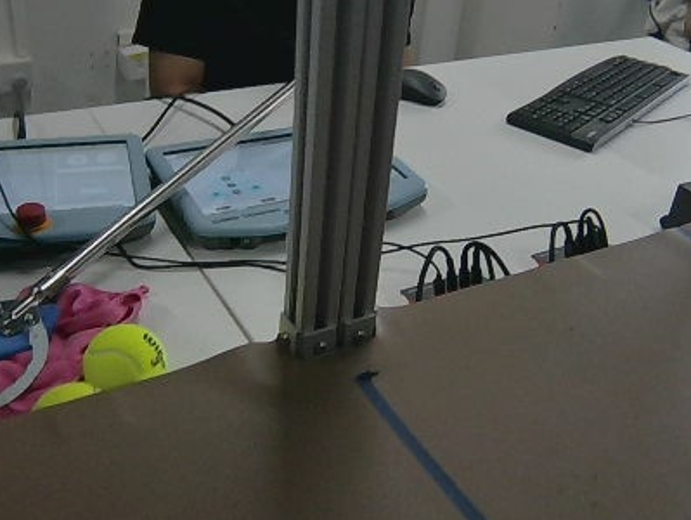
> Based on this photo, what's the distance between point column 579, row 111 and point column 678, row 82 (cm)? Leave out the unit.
29.1
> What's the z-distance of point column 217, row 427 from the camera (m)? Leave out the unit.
0.523
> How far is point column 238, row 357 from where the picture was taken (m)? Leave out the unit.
0.579
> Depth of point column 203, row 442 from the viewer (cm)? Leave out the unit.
51.1
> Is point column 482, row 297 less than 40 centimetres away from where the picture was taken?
no
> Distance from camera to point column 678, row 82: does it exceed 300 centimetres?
no
